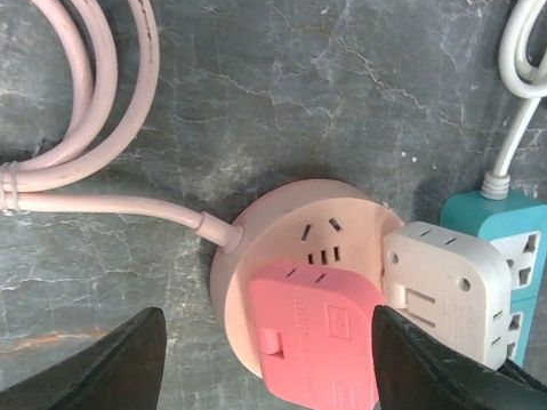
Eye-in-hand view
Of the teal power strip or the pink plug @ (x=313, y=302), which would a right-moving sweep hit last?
the teal power strip

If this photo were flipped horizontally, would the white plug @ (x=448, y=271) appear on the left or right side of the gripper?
left

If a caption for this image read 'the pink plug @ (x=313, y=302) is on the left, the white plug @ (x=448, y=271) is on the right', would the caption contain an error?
no

